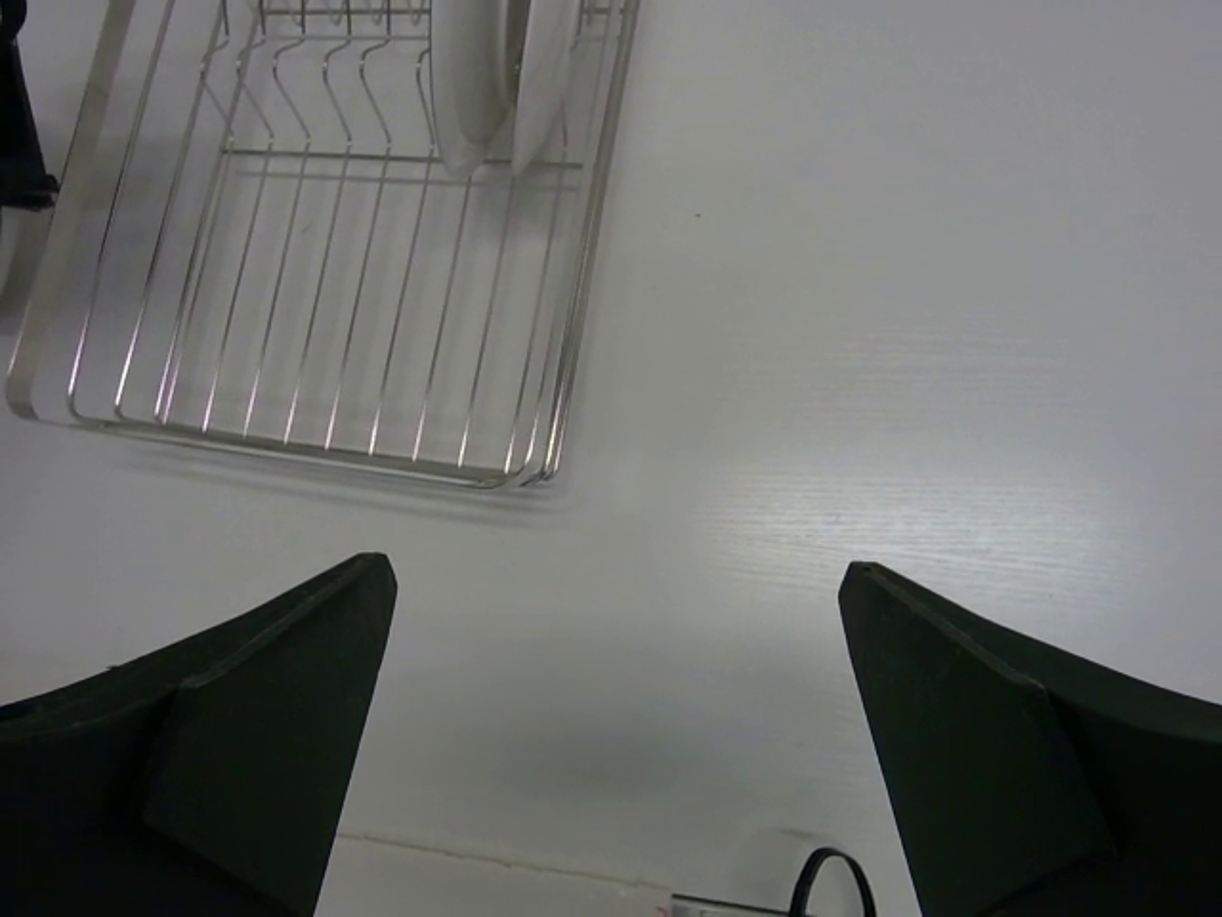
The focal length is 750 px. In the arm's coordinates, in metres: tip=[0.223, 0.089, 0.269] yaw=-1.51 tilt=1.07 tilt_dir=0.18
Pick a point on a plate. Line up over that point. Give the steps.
Plate: at (554, 48)
Spot straight below the gripper: (726, 604)
Offset right in the picture ~ -0.061 m
Offset up in the picture ~ 0.255 m
Picture right, in the arm's axes = (cos(yaw), sin(yaw)) = (cos(-1.51), sin(-1.51)) = (0.061, -0.998)
Picture up, in the arm's axes = (-sin(yaw), cos(yaw)) = (0.998, 0.061)
Move = offset right * picture right + offset up * picture up = -0.061 * (0.061, -0.998) + 0.255 * (0.998, 0.061) = (0.251, 0.076) m
Goal = tip + move = (0.223, 0.089) + (0.251, 0.076) = (0.474, 0.165) m
Distance to move = sqrt(0.251**2 + 0.076**2) = 0.262 m
Already lined up (within 0.02 m)? 0.262 >= 0.02, so no
